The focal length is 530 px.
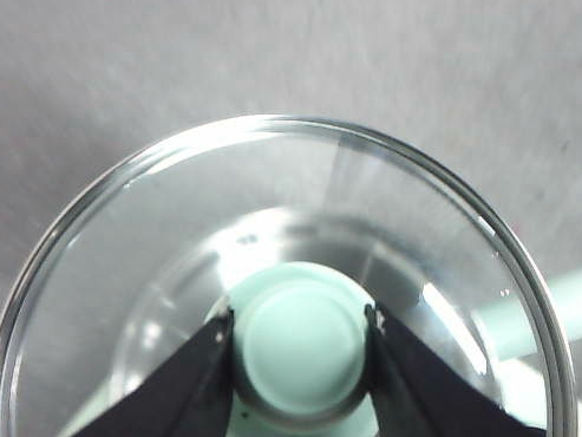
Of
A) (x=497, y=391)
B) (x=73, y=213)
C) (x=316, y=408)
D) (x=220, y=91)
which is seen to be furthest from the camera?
(x=220, y=91)

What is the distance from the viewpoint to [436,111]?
0.43 meters

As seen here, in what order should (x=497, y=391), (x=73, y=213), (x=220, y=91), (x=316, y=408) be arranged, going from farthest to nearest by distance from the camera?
(x=220, y=91), (x=497, y=391), (x=73, y=213), (x=316, y=408)

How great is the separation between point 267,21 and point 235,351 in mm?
403

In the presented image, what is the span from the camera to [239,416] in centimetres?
11.1

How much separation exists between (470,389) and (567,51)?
0.47m

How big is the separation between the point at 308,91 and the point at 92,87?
172 mm

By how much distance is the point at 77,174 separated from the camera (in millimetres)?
398

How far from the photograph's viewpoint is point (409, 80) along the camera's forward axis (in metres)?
0.44

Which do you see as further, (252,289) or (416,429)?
(252,289)

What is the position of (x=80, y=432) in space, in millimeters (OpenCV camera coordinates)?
(-29, 30, 77)

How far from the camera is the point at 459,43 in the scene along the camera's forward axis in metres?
0.46

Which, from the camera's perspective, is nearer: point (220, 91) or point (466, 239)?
point (466, 239)

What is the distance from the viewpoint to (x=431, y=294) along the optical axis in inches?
7.01

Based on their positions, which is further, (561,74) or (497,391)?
(561,74)

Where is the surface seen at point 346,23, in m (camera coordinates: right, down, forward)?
(0.049, -0.172, 0.463)

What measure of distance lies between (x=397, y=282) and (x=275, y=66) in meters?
0.30

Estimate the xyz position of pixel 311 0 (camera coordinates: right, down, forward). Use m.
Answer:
(0.018, -0.194, 0.471)

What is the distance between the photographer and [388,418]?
0.332 feet

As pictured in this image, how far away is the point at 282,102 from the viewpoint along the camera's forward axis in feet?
1.41

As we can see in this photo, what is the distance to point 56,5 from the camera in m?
0.45

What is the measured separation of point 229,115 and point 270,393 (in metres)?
0.34

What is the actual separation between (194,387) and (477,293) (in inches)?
5.04
